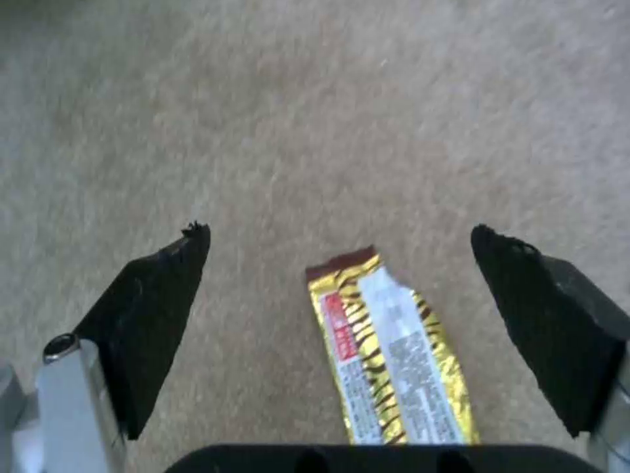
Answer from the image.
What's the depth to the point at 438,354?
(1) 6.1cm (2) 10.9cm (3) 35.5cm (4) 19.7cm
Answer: 4
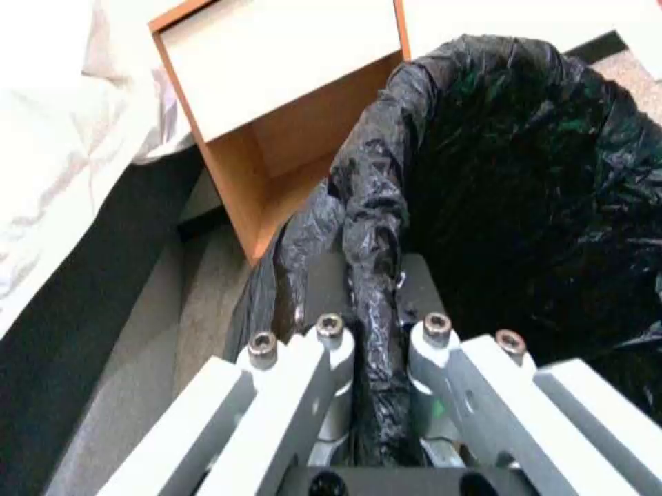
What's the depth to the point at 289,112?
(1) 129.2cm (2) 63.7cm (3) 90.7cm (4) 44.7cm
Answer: 3
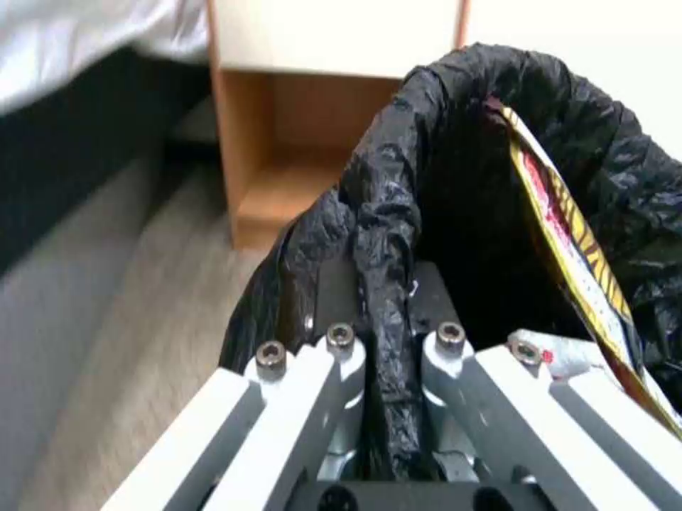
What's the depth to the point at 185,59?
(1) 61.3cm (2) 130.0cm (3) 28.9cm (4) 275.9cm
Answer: 1
